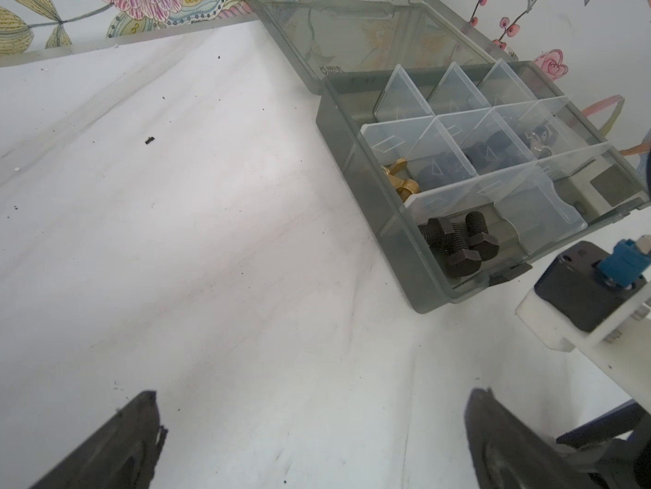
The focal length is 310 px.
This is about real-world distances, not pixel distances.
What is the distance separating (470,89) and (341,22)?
197 millimetres

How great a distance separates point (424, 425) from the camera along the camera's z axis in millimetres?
207

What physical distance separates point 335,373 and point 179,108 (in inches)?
9.28

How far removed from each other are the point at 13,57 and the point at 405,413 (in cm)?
40.7

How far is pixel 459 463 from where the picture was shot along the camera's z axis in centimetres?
20.3

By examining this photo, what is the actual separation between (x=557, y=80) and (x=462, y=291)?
47.7 cm

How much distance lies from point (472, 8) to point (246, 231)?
562mm

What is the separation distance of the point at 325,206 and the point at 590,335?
177mm

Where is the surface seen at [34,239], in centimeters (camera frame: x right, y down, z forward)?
(-17.9, -0.3, 18.5)

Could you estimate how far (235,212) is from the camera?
0.232 meters

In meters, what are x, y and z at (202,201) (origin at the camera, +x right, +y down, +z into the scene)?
(-0.092, -0.030, 0.229)

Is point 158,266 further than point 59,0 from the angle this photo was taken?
No

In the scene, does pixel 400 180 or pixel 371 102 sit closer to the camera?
pixel 400 180

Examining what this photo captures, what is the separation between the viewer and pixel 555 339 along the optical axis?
0.160 m

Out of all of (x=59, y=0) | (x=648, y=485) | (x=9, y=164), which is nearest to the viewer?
(x=648, y=485)

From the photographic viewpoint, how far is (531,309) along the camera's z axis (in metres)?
0.164

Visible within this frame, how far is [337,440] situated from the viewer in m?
0.188

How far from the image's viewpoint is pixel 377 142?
251 millimetres

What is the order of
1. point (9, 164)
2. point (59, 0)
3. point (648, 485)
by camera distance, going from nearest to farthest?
point (648, 485)
point (9, 164)
point (59, 0)

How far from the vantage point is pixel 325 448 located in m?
0.185

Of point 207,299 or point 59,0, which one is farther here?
point 59,0

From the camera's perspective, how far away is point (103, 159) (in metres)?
0.220

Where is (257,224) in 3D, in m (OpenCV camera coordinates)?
(-0.052, -0.015, 0.234)
